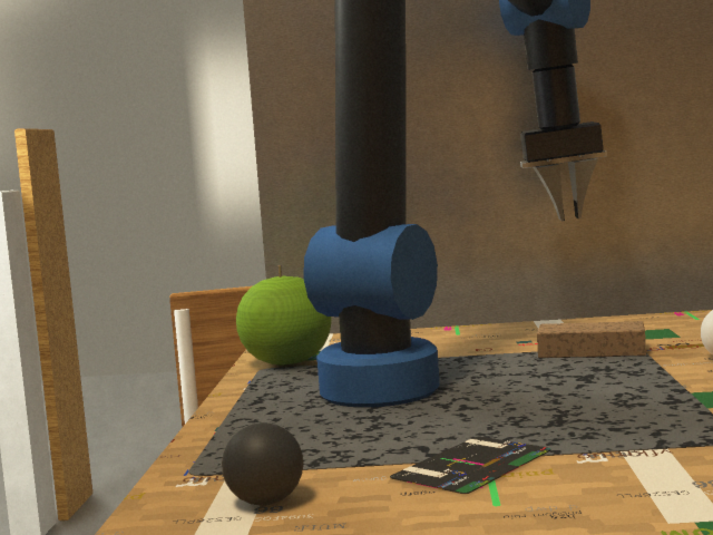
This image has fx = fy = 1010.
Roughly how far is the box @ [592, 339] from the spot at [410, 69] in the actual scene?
0.460 meters or so.
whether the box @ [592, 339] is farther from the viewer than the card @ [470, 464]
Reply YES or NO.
YES
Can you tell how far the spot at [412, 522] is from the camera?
I'd estimate 0.492 meters.
